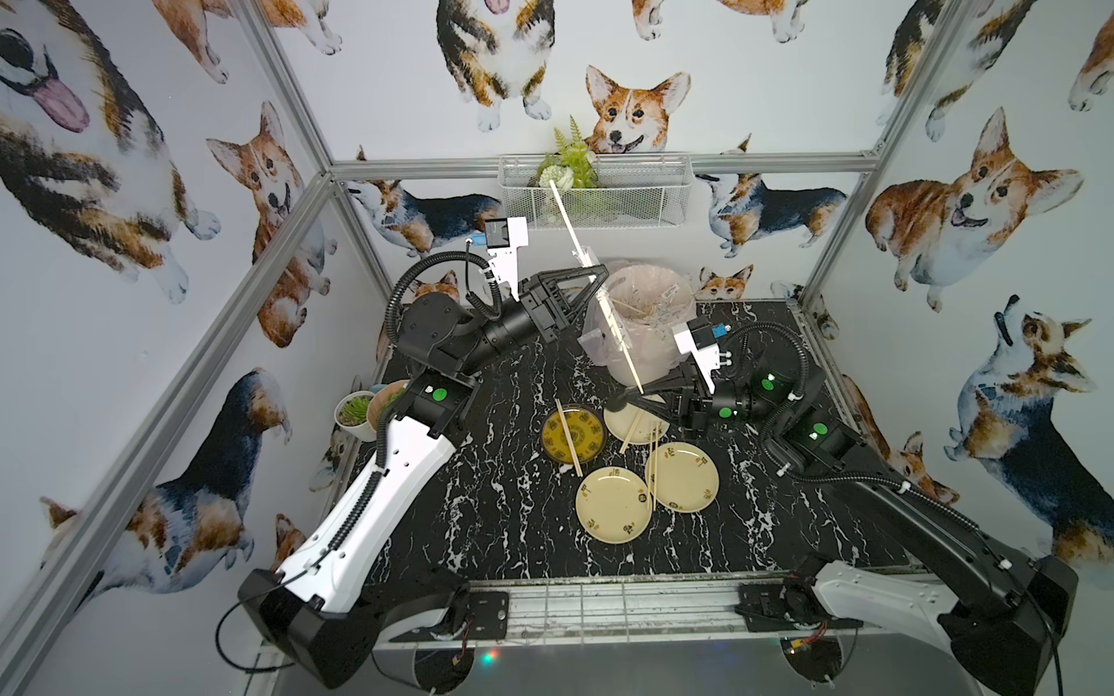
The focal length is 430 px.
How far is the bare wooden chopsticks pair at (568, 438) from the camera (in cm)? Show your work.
Physical size ≈ 19.6 cm
Opposite edges: (556, 397), (581, 478)
Size in the image = √((581 − 556)² + (478 − 397)²) = 85 px
Depth = focal length × physical size ÷ size in the image = 430 × 19.6 ÷ 85 = 99.2 cm
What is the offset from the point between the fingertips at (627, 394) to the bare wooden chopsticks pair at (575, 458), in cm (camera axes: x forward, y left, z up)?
33.7, 7.7, -17.6
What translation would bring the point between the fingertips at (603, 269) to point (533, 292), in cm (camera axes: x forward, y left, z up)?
-4.9, 7.7, -3.2
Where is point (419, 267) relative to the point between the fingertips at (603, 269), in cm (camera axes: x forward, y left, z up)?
-9.2, 18.2, -1.4
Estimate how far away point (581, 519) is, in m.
0.848
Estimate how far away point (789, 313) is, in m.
1.234
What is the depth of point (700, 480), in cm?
90.7
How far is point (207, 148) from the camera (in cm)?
65.1
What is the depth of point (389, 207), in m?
1.038
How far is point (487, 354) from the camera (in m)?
0.497
